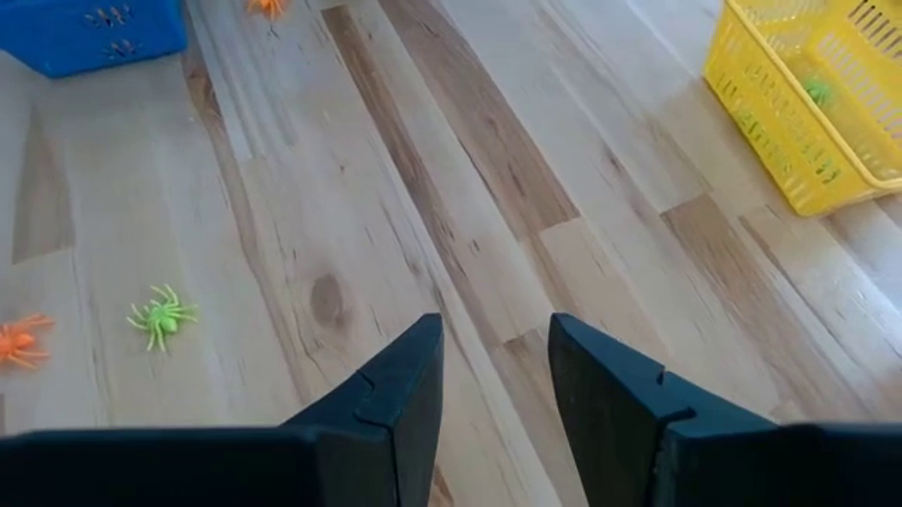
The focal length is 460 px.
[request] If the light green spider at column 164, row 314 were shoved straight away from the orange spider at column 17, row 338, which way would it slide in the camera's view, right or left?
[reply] right
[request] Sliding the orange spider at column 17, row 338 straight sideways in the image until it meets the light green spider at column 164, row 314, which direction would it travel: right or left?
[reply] right
